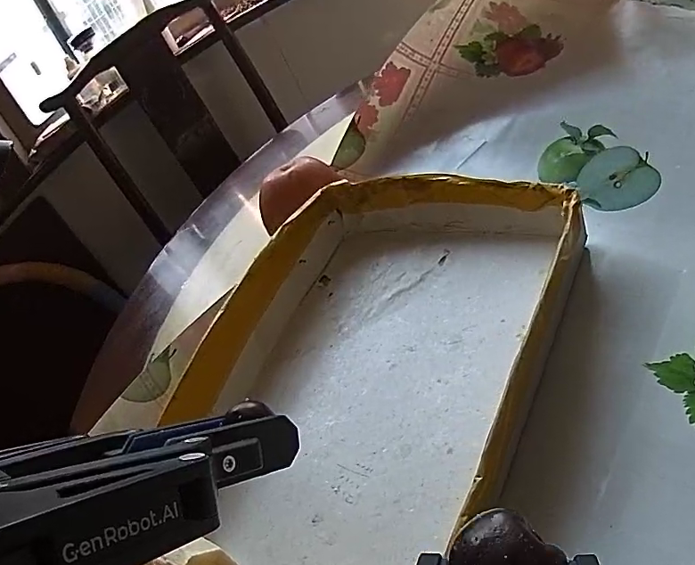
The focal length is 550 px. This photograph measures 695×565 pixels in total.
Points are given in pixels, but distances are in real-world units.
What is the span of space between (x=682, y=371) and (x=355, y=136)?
34.0cm

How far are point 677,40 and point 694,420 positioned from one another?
347 mm

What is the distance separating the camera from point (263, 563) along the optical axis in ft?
0.814

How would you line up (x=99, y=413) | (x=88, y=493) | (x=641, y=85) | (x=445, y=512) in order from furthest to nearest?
(x=99, y=413), (x=641, y=85), (x=445, y=512), (x=88, y=493)

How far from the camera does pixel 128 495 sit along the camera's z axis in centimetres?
10.4

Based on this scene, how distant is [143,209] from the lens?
3.912ft

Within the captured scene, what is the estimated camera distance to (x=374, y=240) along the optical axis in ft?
1.281

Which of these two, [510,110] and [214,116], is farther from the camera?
[214,116]

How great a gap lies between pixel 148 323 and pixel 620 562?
509 millimetres

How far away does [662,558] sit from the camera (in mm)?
166

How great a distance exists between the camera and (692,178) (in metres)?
0.300

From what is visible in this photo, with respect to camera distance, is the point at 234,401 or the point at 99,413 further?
the point at 99,413

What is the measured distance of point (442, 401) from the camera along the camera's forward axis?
269 millimetres

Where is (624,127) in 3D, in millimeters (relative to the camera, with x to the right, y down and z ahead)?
(187, -122, 351)

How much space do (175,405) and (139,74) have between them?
103.3cm

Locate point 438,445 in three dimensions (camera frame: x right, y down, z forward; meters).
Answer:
(0.043, 0.077, 0.250)

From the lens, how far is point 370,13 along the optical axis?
1317mm

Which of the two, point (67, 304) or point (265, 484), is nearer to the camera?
point (265, 484)

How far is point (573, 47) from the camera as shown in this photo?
0.428 meters

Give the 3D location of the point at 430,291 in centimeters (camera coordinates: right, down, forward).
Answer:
(5.0, 0.6, 33.2)

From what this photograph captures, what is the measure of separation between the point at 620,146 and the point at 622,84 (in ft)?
0.242

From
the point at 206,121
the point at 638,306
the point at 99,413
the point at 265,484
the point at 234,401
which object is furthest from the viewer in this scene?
the point at 206,121

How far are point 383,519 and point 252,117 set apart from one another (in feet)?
3.893
